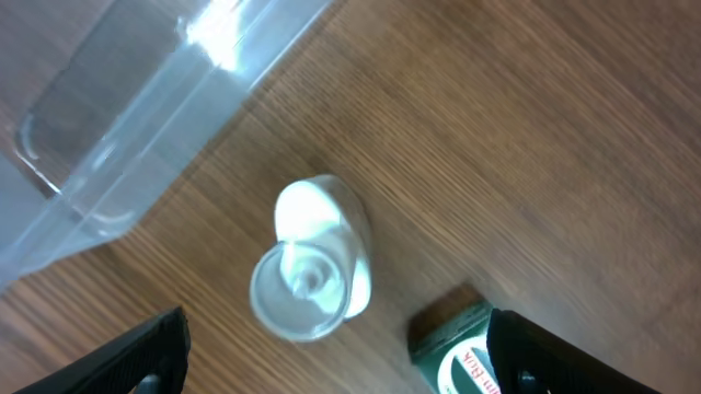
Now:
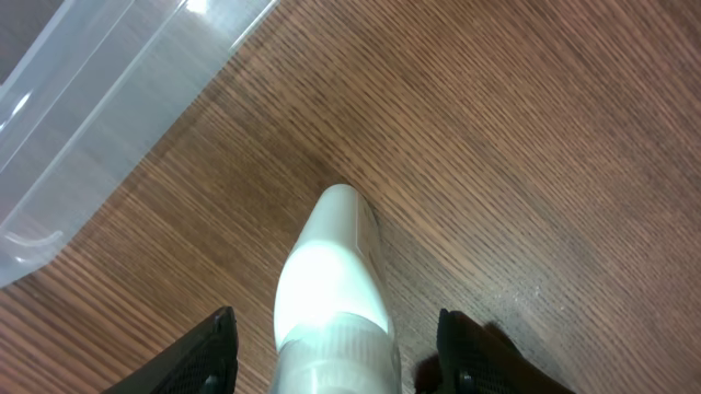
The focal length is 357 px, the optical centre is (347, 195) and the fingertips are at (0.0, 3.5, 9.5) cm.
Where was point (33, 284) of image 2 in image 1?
[108, 254]
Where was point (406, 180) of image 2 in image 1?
[391, 165]
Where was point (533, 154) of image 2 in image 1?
[487, 143]
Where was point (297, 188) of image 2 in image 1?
[309, 174]
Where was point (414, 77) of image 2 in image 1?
[393, 90]
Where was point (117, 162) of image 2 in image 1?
[178, 159]
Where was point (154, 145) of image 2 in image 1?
[205, 144]
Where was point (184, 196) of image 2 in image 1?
[225, 182]
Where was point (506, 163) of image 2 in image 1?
[466, 150]
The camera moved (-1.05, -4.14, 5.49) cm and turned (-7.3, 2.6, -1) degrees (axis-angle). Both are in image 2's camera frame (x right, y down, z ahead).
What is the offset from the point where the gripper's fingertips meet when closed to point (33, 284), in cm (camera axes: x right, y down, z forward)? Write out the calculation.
In image 1: (108, 254)
Lens distortion: small
Without the rotation = (108, 254) rotated by (7.3, -2.6, 1) degrees = (86, 205)
Disparity in y = 205 - 284 = -79 px
Pixels from centre = 205 - 195 = 10 px
Depth = (focal length * move down - pixels from centre * move ahead) / disparity = (357 * (-4.14) - 10 * 5.49) / (-79) = (-1477.98 - 54.9) / (-79) = -1532.88 / (-79) = 19.4 cm
Right of the camera ~ -17.3 cm
Down from the camera ~ 4.9 cm
Offset = (right, down, depth) - fingertips = (-17.3, 4.9, 19.4) - (0.0, 3.5, 9.5) = (-17.3, 1.4, 9.9) cm
Between the fingers? no
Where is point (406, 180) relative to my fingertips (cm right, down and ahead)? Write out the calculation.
In image 1: (391, 165)
Lens distortion: small
Without the rotation = (391, 165) rotated by (7.3, -2.6, 1) degrees = (376, 119)
Disparity in y = 119 - 180 = -61 px
Pixels from centre = 119 - 195 = -76 px
Depth = (focal length * move down - pixels from centre * move ahead) / disparity = (357 * (-4.14) - (-76) * 5.49) / (-61) = (-1477.98 - (-417.24)) / (-61) = -1060.74 / (-61) = 17.4 cm
Right of the camera = (x - centre x) * depth / focal length = (406 - 347) * 17.4 / 357 = 2.9 cm
Down from the camera = (y - centre y) * depth / focal length = (180 - 195) * 17.4 / 357 = -0.7 cm
Offset = (right, down, depth) - fingertips = (2.9, -0.7, 17.4) - (0.0, 3.5, 9.5) = (2.9, -4.2, 7.9) cm
Between the fingers? no
